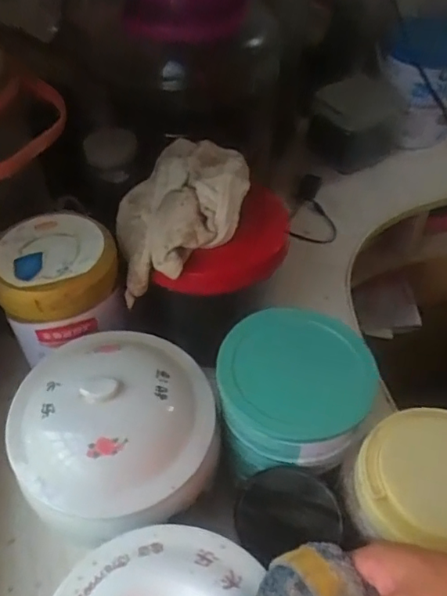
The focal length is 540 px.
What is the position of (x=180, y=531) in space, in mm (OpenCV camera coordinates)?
(-32, 171, 386)

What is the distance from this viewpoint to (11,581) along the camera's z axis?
0.479 meters

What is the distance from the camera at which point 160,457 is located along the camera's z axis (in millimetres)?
416

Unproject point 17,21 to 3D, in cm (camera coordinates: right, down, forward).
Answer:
(-23.3, -31.1, 59.6)

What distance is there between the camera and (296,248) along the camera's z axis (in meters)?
0.802

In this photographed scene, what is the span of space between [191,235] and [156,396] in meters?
0.165

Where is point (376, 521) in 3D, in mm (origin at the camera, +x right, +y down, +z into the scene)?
(106, 158, 385)

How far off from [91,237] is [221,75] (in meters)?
0.235

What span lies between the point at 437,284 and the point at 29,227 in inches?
33.48

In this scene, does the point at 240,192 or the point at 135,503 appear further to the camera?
the point at 240,192

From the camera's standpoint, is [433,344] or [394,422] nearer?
[394,422]

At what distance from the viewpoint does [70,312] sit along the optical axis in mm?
499

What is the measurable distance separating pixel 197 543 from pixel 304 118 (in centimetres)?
77.9

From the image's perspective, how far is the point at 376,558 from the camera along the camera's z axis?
32.8 cm

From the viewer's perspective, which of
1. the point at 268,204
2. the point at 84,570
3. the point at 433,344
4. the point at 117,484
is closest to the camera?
the point at 84,570

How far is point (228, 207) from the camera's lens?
53.1 centimetres

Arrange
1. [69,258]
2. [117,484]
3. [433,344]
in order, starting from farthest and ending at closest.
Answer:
1. [433,344]
2. [69,258]
3. [117,484]

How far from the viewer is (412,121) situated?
87.0 centimetres

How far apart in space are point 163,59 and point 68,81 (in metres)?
0.139

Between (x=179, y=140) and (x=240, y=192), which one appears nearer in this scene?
(x=240, y=192)

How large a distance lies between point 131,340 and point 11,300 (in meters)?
0.120

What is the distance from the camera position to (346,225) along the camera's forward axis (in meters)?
0.825

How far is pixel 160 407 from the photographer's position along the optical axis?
43.1 centimetres
